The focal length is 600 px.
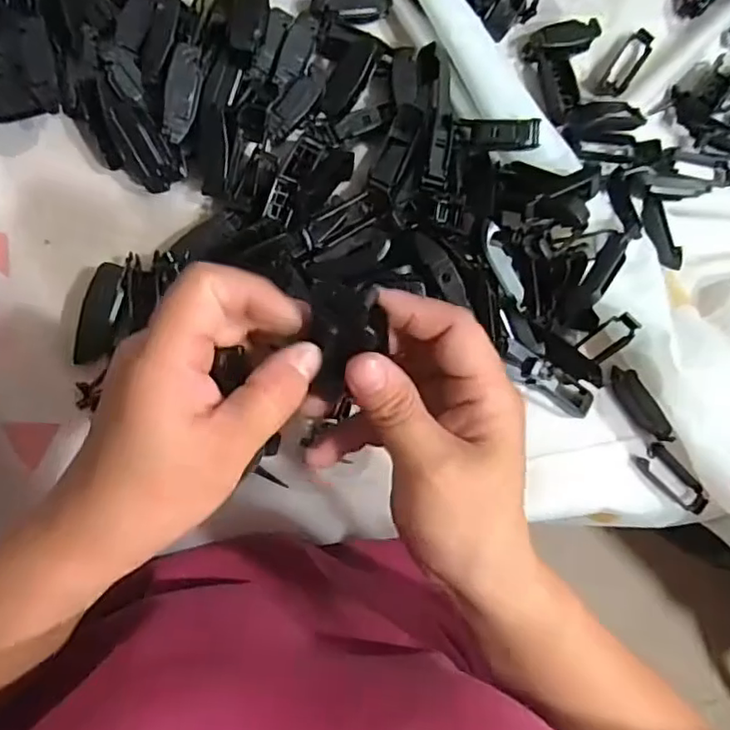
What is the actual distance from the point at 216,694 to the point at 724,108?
454mm

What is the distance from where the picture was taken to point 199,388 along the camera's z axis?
0.690 ft

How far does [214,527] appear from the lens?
325 mm

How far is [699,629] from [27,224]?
3.871 ft

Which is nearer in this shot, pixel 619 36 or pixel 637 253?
pixel 637 253

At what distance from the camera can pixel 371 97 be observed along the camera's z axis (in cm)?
36.4

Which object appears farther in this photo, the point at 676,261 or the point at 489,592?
the point at 676,261

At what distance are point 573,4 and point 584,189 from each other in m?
0.154

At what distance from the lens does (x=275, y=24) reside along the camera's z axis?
1.111 feet

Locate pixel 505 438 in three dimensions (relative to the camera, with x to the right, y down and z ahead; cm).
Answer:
(5.4, 2.8, 23.4)

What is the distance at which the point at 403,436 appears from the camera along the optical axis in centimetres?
22.1

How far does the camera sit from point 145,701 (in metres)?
0.200

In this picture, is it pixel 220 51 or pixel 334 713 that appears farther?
pixel 220 51

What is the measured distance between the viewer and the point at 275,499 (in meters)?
0.342

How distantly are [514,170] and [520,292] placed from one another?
77 millimetres

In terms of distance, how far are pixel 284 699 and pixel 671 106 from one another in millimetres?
417

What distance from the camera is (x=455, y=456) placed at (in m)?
0.221

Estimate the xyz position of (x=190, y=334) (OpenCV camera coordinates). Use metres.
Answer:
(-0.060, -0.011, 0.204)

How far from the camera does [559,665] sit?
26.1 cm

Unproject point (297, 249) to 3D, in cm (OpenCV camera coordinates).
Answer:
(-3.8, -6.5, 33.2)

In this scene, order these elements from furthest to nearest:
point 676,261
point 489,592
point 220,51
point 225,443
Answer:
point 676,261, point 220,51, point 489,592, point 225,443

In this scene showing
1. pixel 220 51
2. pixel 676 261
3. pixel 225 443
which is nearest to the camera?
pixel 225 443

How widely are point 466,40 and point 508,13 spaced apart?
1.91 inches
